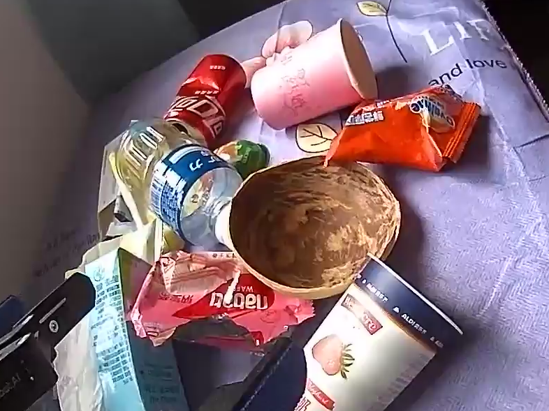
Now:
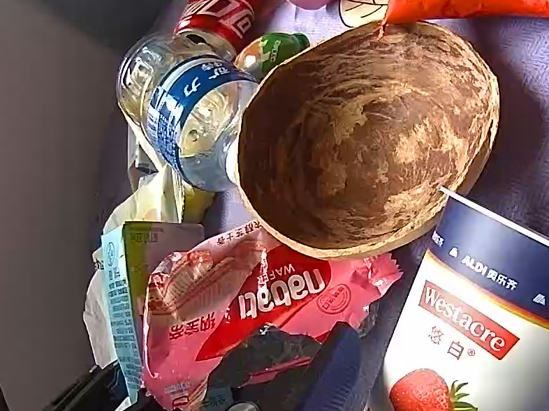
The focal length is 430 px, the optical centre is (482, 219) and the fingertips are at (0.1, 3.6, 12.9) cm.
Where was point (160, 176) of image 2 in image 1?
[147, 228]
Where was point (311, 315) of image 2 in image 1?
[253, 318]
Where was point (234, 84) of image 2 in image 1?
[223, 170]
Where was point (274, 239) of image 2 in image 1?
[246, 269]
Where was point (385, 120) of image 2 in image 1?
[319, 222]
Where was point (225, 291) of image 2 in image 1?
[205, 285]
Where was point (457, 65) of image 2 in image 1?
[371, 192]
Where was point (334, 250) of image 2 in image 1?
[290, 289]
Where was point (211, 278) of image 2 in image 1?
[200, 274]
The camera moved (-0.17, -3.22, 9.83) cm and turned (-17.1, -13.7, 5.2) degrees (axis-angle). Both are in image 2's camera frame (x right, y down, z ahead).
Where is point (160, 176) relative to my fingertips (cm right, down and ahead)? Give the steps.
Match in image 1: (147, 228)
Lens distortion: too large to triangulate
Depth by eye ≈ 21.3 cm
Right of the camera ≈ -20.1 cm
Down from the camera ≈ -2.6 cm
From the fingertips = (right, down, depth) − fingertips = (-20.1, -2.6, 21.3) − (0.1, 3.6, 12.9) = (-20.2, -6.2, 8.4) cm
Between the fingers? no
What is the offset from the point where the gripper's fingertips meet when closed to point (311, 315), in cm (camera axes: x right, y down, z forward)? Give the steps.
Match in image 1: (253, 318)
Lens distortion: too large to triangulate
Depth by eye ≈ 14.0 cm
Right of the camera ≈ -6.0 cm
Down from the camera ≈ 3.4 cm
From the fingertips = (right, down, depth) − fingertips = (-6.0, 3.4, 14.0) − (0.1, 3.6, 12.9) = (-6.1, -0.2, 1.1) cm
Between the fingers? no
